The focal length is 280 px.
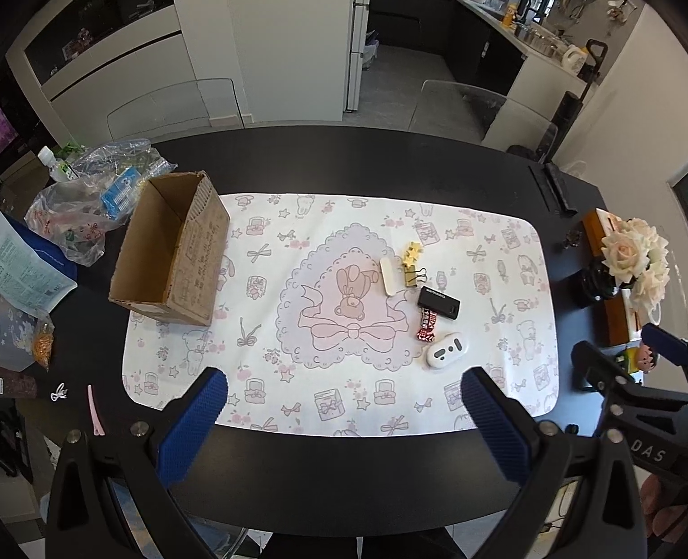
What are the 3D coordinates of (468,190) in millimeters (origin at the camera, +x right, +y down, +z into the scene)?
(258, -186, 512)

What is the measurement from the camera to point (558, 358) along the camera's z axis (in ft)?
1.302

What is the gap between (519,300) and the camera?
433 mm

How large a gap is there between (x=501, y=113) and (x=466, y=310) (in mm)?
612

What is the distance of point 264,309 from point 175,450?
0.350m

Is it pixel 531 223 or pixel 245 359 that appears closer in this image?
pixel 245 359

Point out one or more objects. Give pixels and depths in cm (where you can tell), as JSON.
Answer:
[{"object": "cardboard box", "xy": [172, 256]}, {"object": "black table", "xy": [339, 464], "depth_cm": 33.3}]

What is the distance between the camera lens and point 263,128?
55.2cm

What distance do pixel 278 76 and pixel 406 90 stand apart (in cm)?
107.3

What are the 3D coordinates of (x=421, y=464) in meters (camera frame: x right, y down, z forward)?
(0.115, 0.276, 0.335)

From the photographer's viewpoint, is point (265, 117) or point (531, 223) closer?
point (531, 223)

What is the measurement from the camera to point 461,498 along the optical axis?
31.1cm

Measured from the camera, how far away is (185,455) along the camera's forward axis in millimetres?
69

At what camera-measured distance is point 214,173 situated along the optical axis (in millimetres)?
501

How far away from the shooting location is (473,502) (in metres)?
0.307

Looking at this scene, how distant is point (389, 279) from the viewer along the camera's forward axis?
1.396 feet

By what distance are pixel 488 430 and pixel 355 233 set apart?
0.402 m

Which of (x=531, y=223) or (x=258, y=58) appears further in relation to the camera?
(x=258, y=58)
